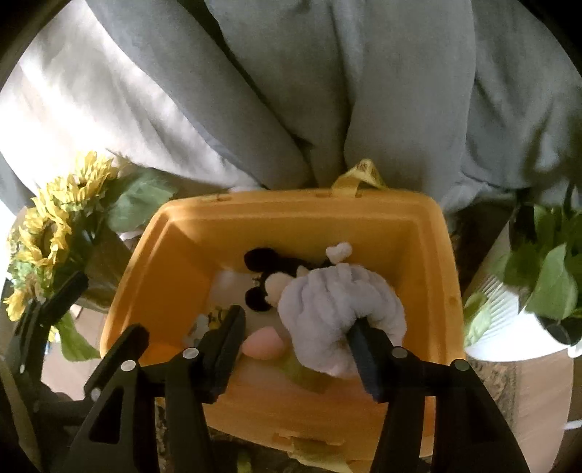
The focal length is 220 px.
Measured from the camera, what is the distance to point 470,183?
231mm

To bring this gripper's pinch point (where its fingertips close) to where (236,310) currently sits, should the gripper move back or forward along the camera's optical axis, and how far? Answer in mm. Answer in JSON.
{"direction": "back", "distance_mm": 21}

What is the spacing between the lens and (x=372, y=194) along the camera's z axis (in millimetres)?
173

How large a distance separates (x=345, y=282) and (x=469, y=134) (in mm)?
251

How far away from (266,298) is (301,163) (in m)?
0.147

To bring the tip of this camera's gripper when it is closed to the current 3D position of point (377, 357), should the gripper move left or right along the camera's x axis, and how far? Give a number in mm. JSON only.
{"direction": "right", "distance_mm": 30}

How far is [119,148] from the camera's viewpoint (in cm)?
19.4

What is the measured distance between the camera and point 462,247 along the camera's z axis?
0.833 ft

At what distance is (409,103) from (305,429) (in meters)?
0.206

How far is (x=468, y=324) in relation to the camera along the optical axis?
0.126 meters

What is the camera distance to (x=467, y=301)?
0.138 m

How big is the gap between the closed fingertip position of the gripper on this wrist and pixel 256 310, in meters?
0.151

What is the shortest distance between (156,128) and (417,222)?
31.8 cm

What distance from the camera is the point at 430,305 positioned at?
128 millimetres

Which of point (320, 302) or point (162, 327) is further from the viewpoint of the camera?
point (162, 327)

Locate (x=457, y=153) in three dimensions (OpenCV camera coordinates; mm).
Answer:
(137, -81, 140)

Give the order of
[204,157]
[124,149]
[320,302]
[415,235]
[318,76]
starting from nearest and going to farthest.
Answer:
1. [320,302]
2. [318,76]
3. [415,235]
4. [124,149]
5. [204,157]

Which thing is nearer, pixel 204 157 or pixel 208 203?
pixel 208 203

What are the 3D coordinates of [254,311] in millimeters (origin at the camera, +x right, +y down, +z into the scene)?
(-51, 77, 273)

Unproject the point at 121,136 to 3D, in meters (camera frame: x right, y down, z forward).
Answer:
(-0.212, -0.139, 0.186)

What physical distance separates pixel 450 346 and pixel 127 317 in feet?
0.879

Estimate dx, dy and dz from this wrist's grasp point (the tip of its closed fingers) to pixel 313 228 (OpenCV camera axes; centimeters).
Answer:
(1.6, -5.7, 7.6)

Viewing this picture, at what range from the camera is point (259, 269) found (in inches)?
9.25

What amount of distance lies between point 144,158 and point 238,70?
17.4 cm

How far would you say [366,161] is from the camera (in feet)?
0.518

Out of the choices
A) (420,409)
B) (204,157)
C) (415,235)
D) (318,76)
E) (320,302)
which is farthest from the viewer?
(204,157)

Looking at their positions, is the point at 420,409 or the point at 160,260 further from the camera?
the point at 160,260
